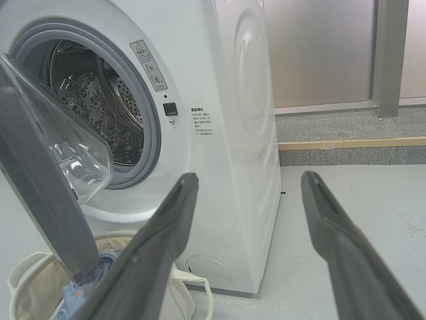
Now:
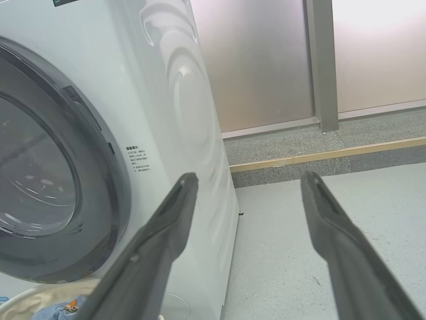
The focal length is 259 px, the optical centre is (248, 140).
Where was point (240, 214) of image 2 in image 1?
[282, 193]
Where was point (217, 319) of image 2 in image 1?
[255, 291]
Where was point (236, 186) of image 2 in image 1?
[281, 164]
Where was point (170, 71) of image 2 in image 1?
[237, 35]
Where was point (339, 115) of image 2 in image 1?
[400, 101]
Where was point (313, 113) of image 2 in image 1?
[370, 96]
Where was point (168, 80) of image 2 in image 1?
[235, 43]
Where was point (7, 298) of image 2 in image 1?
hidden
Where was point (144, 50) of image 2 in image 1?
[217, 7]
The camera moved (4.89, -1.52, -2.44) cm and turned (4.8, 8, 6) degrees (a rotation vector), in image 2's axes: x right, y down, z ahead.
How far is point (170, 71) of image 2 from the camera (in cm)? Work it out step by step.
Same point in image 1: (237, 35)
Lens distortion: small
With the camera's turn undone = (237, 35) rotated by (-4.8, -8, -6) degrees = (191, 61)
Disparity in x = 191 - 170 = 21 px
Pixels from centre = 191 - 248 = -57 px
Depth = (focal length * move right - pixels from centre * move ahead) / disparity = (259 * 4.89 - (-57) * (-2.44)) / 21 = (1266.51 - 139.08) / 21 = 1127.43 / 21 = 53.7 cm
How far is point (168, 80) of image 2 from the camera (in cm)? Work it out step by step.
Same point in image 1: (235, 43)
Lens distortion: small
With the camera's turn undone = (235, 43) rotated by (-4.8, -8, -6) degrees = (190, 69)
Disparity in x = 190 - 168 = 22 px
Pixels from centre = 190 - 248 = -58 px
Depth = (focal length * move right - pixels from centre * move ahead) / disparity = (259 * 4.89 - (-58) * (-2.44)) / 22 = (1266.51 - 141.52) / 22 = 1124.99 / 22 = 51.1 cm
